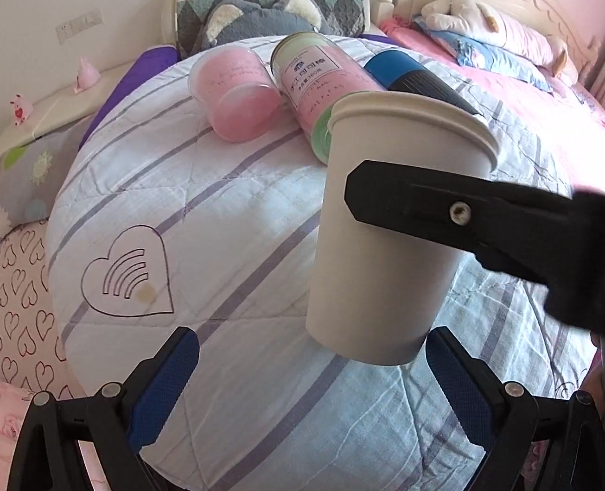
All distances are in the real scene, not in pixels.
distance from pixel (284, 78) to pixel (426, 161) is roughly 17.1 cm
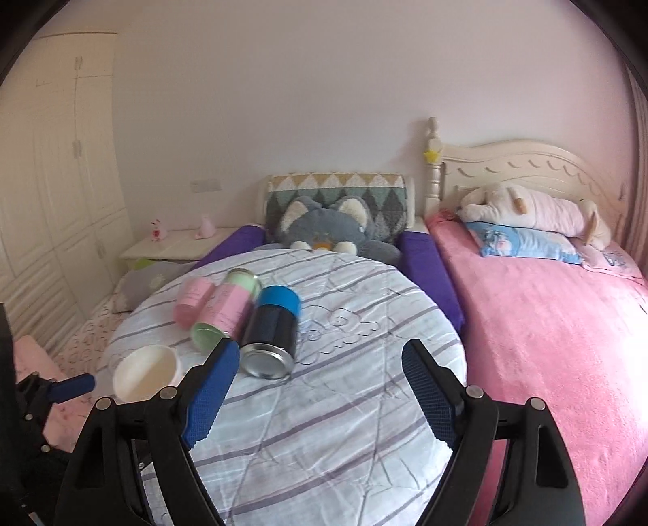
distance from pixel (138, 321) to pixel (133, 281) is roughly 101.4 cm
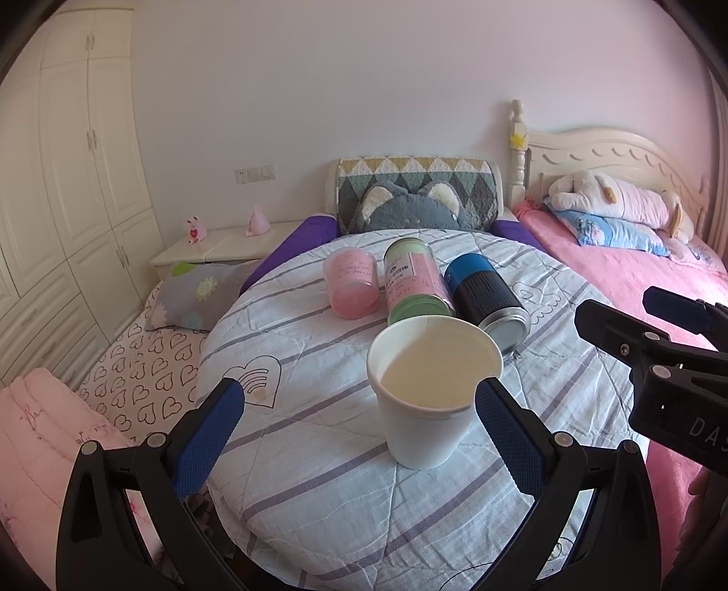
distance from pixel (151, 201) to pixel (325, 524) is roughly 218.4 cm
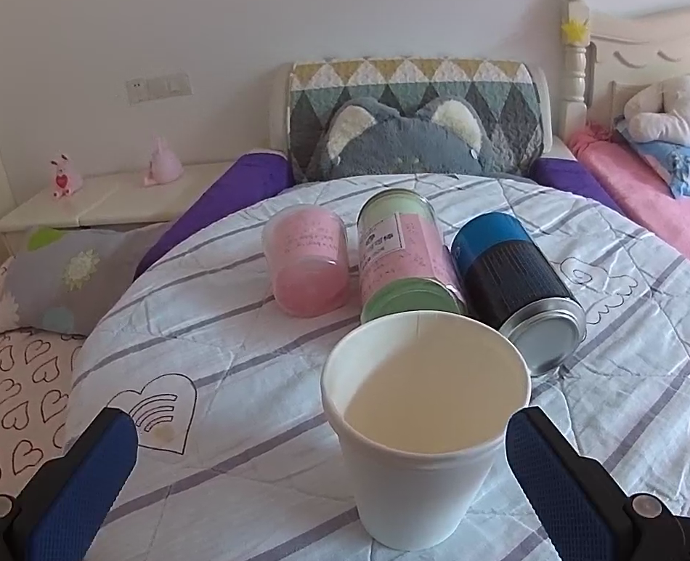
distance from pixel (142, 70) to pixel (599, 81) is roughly 146.1 cm
